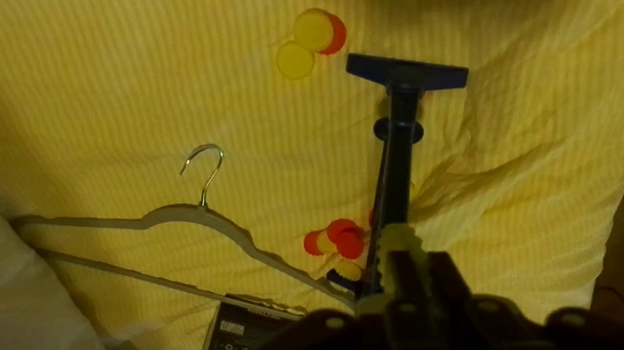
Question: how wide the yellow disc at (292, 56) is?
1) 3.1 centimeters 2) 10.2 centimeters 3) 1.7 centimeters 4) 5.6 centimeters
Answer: 1) 3.1 centimeters

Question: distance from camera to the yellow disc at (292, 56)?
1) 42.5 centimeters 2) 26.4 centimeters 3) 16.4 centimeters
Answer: 1) 42.5 centimeters

